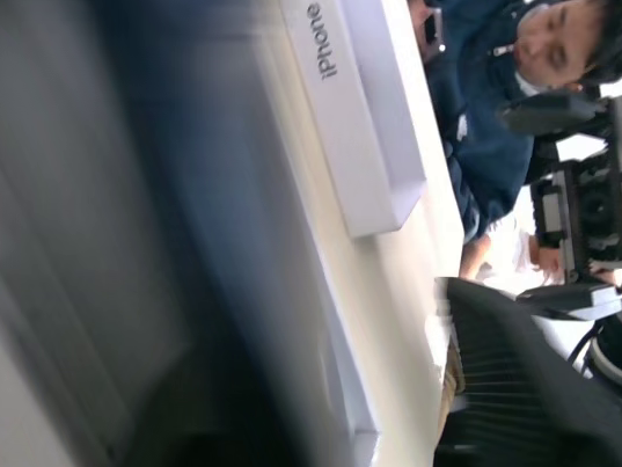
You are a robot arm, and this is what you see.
Tell me how far into the scene the point at column 580, row 202 sits, measured from the camera. (in millimeters) Reply in plain English.
Approximately 220 mm.
How far is the point at column 529, row 124 from where the picture was taken (millimeters)? Reply in plain English.
I'd say 198 mm.
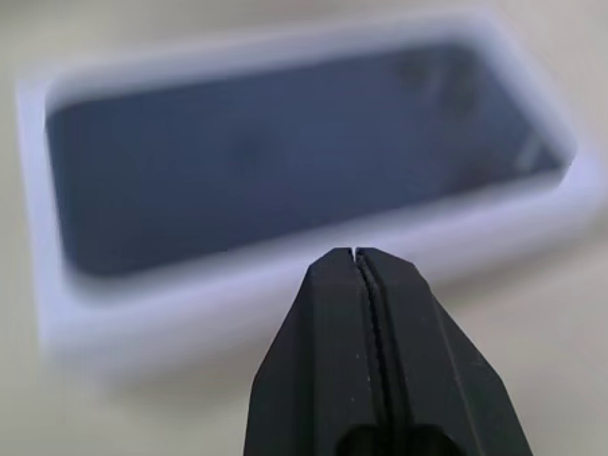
Tell me how far into the scene the point at column 326, row 260 sits, measured from the camera. (in millimeters) Reply in plain English.
Approximately 88 mm.
How far is the point at column 406, row 390 from where the picture was taken (millimeters)? Reply in plain English.
I'd say 60 mm.
